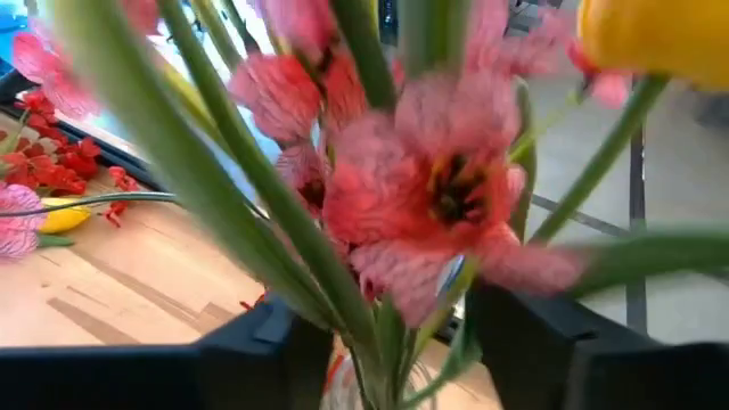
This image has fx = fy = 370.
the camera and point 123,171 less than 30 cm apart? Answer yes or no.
no
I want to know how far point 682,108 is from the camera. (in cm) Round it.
269 cm
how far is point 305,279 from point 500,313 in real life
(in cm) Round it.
4 cm
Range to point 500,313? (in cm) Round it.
8 cm
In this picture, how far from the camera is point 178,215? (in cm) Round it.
40 cm
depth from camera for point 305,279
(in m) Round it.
0.08 m
